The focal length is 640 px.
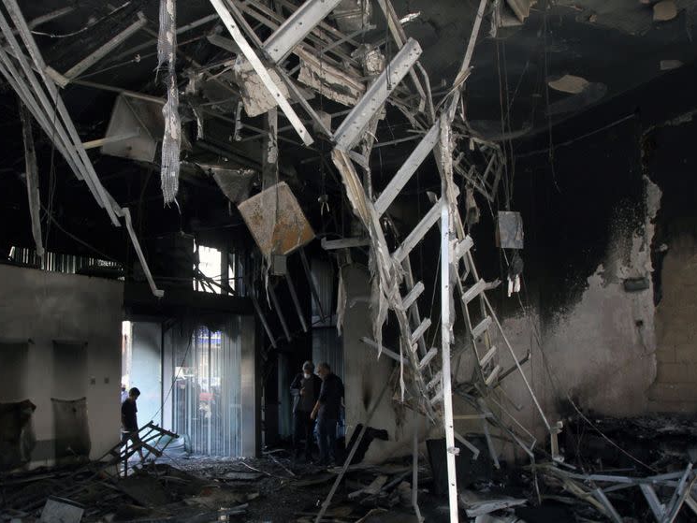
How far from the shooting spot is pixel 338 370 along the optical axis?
13.7 m

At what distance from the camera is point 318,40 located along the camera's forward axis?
238 inches

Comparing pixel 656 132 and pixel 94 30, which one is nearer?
pixel 94 30

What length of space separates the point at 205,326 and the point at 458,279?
7899 mm

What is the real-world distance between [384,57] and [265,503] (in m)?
5.69

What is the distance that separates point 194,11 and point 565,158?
5.65m

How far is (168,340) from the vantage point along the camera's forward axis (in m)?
14.1

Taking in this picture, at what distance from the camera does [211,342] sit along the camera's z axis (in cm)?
1326

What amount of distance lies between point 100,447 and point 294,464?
135 inches

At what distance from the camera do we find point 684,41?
7179mm

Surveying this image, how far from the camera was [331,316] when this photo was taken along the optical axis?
532 inches

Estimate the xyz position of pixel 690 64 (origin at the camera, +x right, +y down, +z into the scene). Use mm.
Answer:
(4063, -2342, 7589)

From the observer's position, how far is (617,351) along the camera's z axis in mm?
8281

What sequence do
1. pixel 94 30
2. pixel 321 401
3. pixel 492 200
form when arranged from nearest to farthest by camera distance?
pixel 94 30 → pixel 492 200 → pixel 321 401

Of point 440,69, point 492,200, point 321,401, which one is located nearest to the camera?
point 440,69

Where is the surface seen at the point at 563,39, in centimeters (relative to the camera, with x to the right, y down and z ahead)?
(238, -245, 707)

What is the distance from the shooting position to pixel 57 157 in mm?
9134

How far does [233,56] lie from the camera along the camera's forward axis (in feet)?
20.3

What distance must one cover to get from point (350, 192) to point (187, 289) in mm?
6654

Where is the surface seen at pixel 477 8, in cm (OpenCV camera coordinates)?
(127, -249, 632)

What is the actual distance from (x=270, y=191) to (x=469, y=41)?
2630 millimetres

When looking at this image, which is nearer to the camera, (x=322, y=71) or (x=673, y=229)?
(x=322, y=71)
